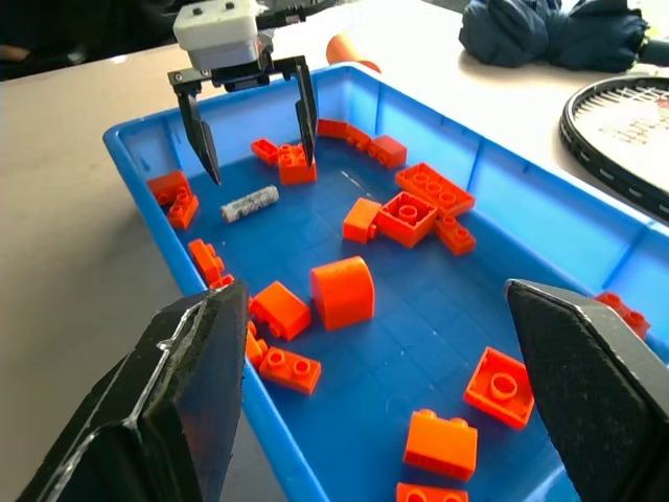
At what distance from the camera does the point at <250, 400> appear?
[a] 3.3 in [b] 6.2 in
b
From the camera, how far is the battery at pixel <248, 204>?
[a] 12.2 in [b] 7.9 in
a
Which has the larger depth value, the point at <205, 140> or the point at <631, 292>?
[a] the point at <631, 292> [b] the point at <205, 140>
b
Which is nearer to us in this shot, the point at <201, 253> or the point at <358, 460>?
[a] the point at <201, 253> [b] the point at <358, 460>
b
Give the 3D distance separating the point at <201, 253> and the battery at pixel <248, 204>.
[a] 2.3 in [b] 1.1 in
a
